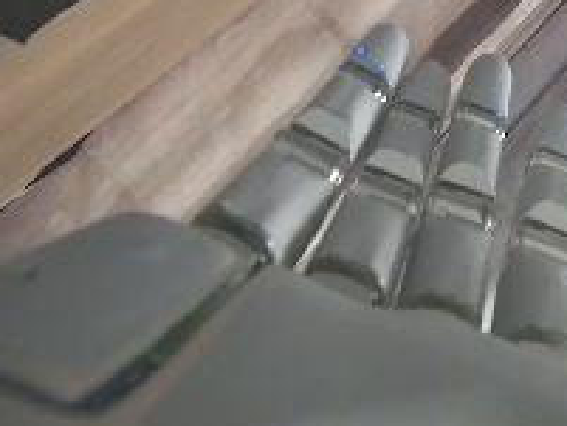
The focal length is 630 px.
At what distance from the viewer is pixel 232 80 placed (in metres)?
0.650

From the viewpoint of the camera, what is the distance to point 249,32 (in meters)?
0.649

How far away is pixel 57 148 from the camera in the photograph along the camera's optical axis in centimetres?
63.1

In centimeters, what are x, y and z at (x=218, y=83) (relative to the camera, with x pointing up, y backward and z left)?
(11.8, -65.1, 5.6)

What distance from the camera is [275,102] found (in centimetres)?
64.9

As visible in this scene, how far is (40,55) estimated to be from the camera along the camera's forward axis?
443 mm

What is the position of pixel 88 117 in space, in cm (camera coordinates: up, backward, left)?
(7.8, -60.8, 15.3)

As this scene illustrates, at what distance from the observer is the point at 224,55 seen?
2.134 feet

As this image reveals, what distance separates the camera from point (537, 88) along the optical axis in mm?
613

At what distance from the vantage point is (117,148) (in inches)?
25.85

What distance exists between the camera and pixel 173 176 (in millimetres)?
653
